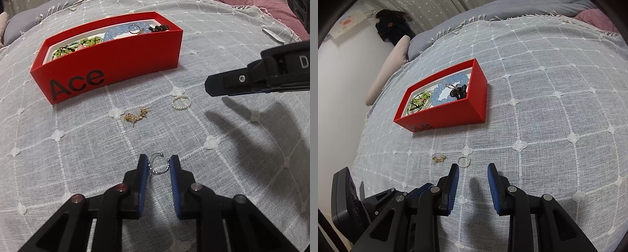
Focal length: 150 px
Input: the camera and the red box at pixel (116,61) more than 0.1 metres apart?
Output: yes
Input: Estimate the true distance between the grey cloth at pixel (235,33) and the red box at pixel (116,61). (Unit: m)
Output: 0.329 metres
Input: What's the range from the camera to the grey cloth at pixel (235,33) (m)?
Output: 0.279 metres
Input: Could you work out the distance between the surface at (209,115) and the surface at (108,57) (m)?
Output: 0.123 metres
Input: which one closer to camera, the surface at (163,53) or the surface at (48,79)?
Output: the surface at (48,79)
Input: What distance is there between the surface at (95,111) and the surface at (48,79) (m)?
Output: 0.067 metres
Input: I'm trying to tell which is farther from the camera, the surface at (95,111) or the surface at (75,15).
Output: the surface at (75,15)
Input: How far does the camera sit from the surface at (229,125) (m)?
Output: 0.139 metres
